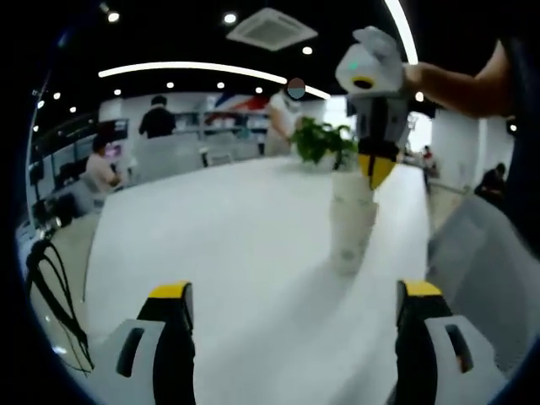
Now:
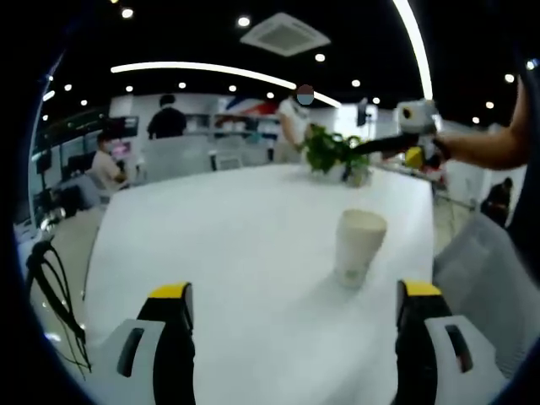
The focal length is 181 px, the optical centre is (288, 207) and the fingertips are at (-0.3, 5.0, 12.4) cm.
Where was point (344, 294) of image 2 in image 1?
[340, 281]
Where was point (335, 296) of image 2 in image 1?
[331, 285]
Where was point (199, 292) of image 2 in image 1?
[198, 291]
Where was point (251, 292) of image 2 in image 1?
[247, 284]
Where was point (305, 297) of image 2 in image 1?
[301, 288]
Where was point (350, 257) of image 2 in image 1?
[344, 238]
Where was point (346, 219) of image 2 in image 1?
[337, 202]
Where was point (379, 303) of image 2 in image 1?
[376, 291]
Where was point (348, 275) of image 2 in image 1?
[344, 256]
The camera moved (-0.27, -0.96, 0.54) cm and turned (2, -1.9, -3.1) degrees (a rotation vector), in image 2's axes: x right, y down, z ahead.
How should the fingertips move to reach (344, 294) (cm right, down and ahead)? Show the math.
In image 1: (340, 281)
Lens distortion: too large to triangulate
Depth by eye ≈ 24.5 cm
Right of the camera ≈ 8.7 cm
Down from the camera ≈ 13.3 cm
Offset = (right, down, depth) - fingertips = (8.7, 13.3, 24.5) - (-0.3, 5.0, 12.4) = (9.0, 8.3, 12.1) cm
Would the fingertips close on that exact spot? no
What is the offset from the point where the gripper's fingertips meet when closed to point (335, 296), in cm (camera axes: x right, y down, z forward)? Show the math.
In image 1: (331, 285)
Lens distortion: too large to triangulate
Depth by eye ≈ 24.1 cm
Right of the camera ≈ 7.1 cm
Down from the camera ≈ 13.3 cm
Offset = (right, down, depth) - fingertips = (7.1, 13.3, 24.1) - (-0.3, 5.0, 12.4) = (7.4, 8.3, 11.7) cm
Would the fingertips close on that exact spot? no
